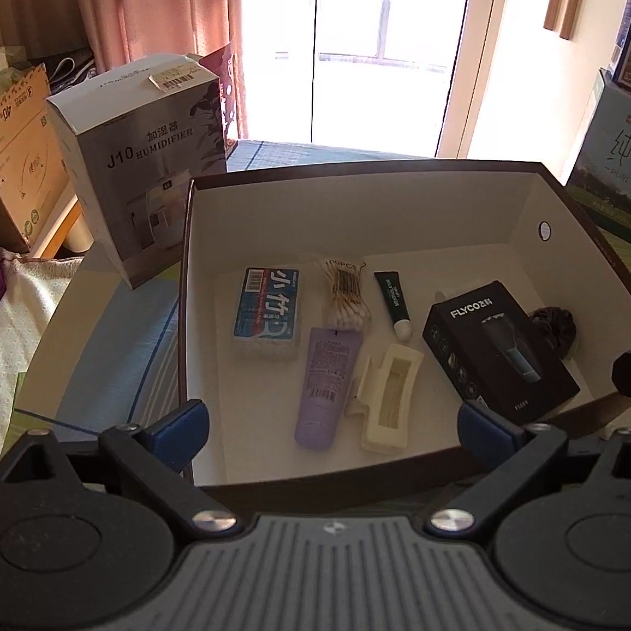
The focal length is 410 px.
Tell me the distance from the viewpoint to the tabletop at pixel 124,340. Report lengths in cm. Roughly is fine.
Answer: 34 cm
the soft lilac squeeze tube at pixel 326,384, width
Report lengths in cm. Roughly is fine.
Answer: 4 cm
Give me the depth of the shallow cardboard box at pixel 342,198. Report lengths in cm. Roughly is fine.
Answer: 36 cm
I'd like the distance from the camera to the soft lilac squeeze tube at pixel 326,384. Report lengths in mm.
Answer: 307 mm
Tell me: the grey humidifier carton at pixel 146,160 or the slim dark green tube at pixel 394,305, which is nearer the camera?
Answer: the grey humidifier carton
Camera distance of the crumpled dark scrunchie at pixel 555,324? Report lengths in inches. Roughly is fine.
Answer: 13 in
